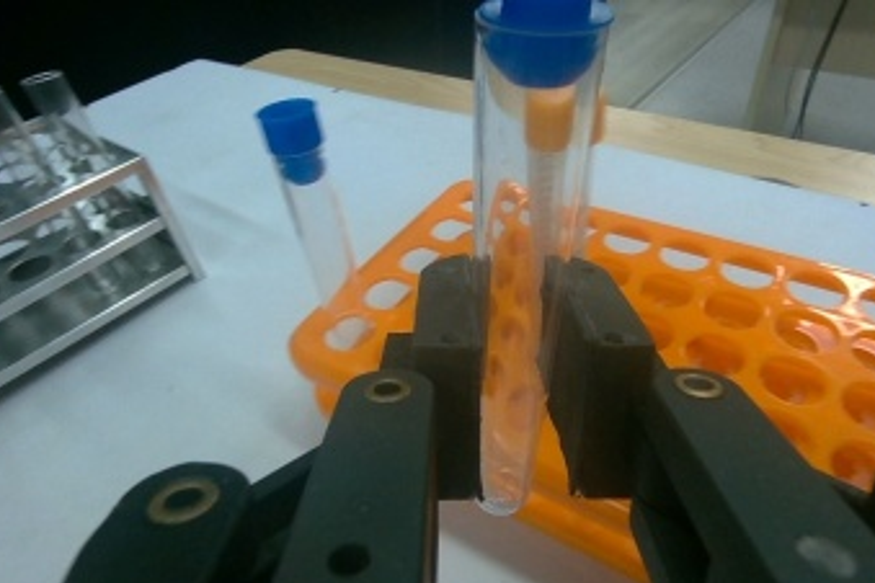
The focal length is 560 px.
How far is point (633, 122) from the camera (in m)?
0.442
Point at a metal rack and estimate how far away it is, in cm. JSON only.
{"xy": [50, 254], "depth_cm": 25.5}
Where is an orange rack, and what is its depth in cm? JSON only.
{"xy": [871, 359], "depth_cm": 17.3}
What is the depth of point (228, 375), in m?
0.252
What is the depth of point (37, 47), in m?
0.670
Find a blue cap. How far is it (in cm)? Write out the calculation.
Location: (290, 117)
Endpoints: (283, 102), (309, 180)
Size in the image = √((309 - 283)² + (180 - 102)²) = 82 px
Actual size ≈ 2.1 cm
Distance = focal length × actual size / size in the image = 560 × 2.1 / 82 = 14.3 cm
